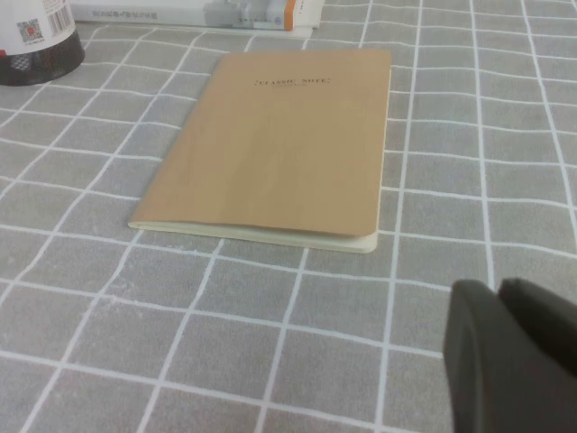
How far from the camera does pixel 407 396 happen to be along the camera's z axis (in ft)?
0.77

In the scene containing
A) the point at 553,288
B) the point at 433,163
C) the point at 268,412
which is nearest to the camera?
the point at 268,412

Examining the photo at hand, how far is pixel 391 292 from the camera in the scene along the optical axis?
0.28m

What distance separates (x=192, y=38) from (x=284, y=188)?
0.24m

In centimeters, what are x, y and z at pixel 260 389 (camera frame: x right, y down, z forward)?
(-0.9, 7.3, 23.9)

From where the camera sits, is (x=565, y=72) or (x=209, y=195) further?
(x=565, y=72)

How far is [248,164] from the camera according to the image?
34.3 cm

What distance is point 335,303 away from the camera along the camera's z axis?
0.27m

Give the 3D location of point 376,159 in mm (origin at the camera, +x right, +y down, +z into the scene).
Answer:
(59, -40, 339)

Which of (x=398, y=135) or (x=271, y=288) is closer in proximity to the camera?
(x=271, y=288)

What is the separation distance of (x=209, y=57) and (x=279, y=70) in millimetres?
75

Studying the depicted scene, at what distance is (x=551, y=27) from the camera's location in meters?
0.49

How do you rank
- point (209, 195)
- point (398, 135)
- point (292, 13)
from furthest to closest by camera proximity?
point (292, 13) > point (398, 135) > point (209, 195)

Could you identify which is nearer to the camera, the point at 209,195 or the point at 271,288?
the point at 271,288

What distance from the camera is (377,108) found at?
1.243 feet

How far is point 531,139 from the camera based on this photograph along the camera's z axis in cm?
36.9

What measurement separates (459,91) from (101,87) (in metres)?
0.28

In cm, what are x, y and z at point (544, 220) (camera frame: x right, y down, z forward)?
(14.9, -0.1, 31.1)

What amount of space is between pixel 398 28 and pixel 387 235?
273 mm

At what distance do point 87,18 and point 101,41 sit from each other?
0.152 feet

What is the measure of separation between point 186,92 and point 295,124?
0.11 m

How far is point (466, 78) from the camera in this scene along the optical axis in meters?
0.43

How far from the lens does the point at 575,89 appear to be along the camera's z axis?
1.361ft
